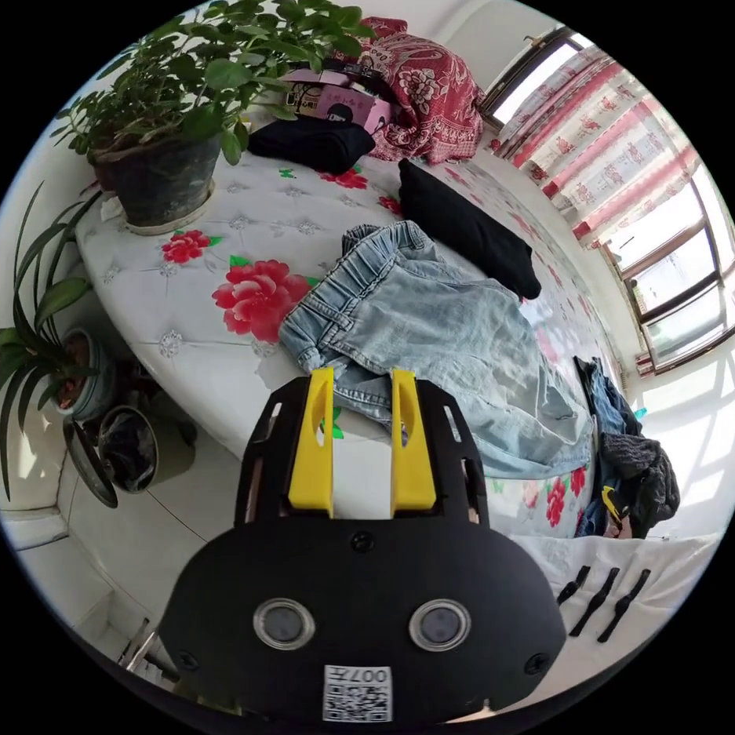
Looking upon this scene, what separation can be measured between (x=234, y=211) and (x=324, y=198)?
0.563ft

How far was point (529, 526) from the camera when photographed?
29.7cm

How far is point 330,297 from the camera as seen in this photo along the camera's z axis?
24.8cm

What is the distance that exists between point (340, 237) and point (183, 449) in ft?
3.071

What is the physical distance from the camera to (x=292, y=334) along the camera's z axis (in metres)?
0.229

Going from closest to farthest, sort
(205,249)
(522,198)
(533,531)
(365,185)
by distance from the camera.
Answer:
(205,249) → (533,531) → (365,185) → (522,198)

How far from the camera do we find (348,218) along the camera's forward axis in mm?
351

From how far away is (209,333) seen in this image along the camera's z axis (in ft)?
0.673

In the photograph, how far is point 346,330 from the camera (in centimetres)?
24.8

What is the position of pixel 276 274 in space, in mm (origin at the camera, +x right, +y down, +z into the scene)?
(-121, -124, 264)

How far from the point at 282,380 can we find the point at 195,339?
11.2 centimetres

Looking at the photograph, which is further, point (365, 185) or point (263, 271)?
point (365, 185)

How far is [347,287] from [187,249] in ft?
0.797

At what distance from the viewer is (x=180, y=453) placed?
63.0cm

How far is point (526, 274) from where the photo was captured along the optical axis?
1.635 ft

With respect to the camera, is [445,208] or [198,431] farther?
[198,431]

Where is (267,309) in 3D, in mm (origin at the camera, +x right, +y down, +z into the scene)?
(-120, -70, 243)

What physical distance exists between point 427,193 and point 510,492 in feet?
2.002

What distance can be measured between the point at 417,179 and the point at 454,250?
0.629ft

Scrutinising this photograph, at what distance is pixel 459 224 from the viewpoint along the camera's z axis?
0.410 meters

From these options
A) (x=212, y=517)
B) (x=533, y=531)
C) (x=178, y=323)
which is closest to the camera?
(x=178, y=323)

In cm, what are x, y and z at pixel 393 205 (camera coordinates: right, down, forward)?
(5.9, -36.9, 42.3)

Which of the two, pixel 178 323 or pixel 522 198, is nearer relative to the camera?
pixel 178 323
